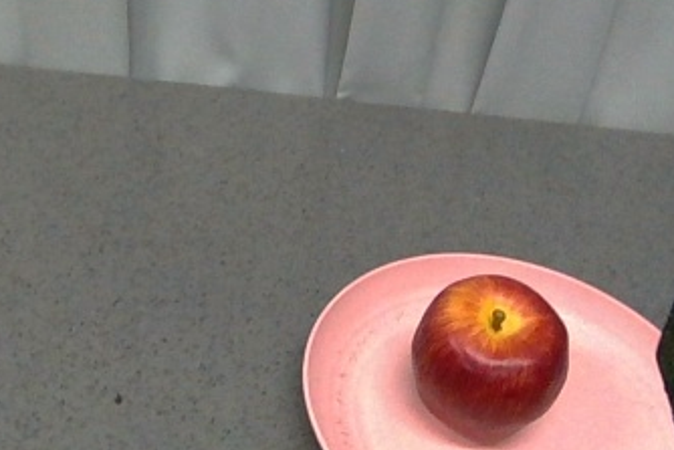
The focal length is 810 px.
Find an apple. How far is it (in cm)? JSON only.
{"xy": [489, 350], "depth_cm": 39.7}
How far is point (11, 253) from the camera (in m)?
0.551
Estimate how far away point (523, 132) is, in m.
0.728
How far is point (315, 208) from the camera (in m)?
0.611
